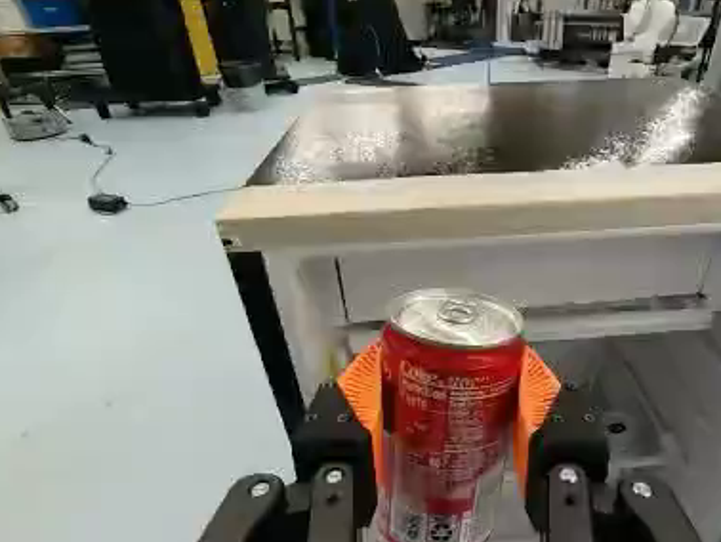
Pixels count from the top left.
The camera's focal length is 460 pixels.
Input: What's the camera's distance to the surface at (247,203)? A rough figure will do.
Output: 31 centimetres.
Input: If I drew a straight line from the surface at (145,203) to the surface at (544,159), how long would it be? A rough figure will do.
Output: 257 centimetres.
Input: I want to know how far the surface at (641,258) is from the camera. A rough figure will do.
Output: 33 centimetres.
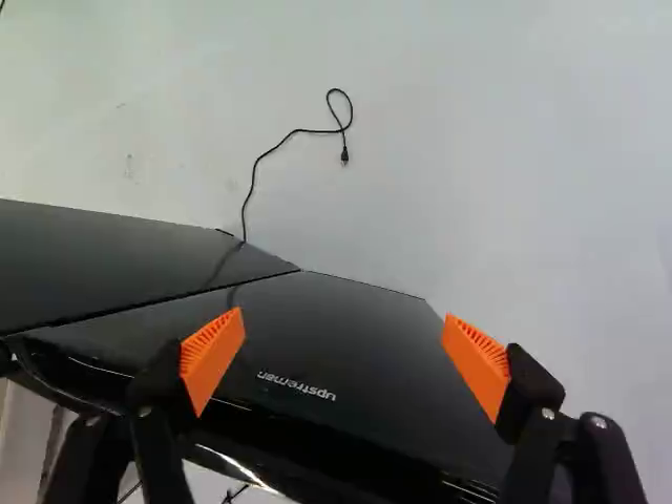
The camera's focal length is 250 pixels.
Input: What's the camera's distance to the surface at (96,350)? A rough figure will do.
Output: 20 centimetres.
Input: If I drew a straight line from the surface at (590,185) to the surface at (293,189), how long would it be? A rough figure will do.
Output: 106 centimetres.
Input: I want to know how far the surface at (302,62) is from the camera. A rough figure will do.
Output: 97 centimetres.
